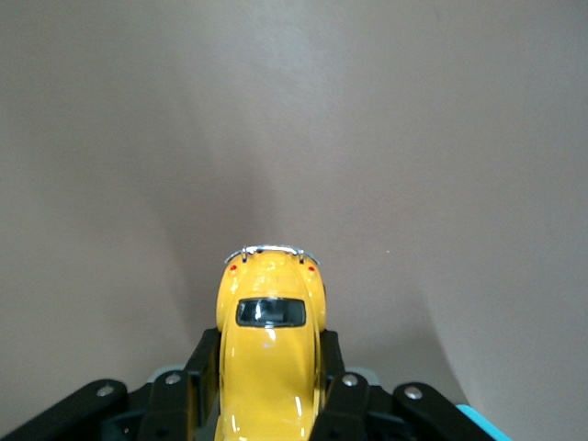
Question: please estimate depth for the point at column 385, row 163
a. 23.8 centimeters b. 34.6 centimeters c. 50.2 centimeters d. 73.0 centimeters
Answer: a

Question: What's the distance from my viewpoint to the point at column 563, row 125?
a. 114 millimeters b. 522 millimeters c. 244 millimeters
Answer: c

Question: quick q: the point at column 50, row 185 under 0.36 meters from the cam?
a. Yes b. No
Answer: a

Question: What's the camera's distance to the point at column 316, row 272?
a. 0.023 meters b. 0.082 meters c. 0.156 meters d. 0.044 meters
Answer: c

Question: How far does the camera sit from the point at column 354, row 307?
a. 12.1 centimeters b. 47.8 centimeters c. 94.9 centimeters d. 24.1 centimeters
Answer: d

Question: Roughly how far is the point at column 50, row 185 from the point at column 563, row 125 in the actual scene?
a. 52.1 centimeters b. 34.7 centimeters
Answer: b

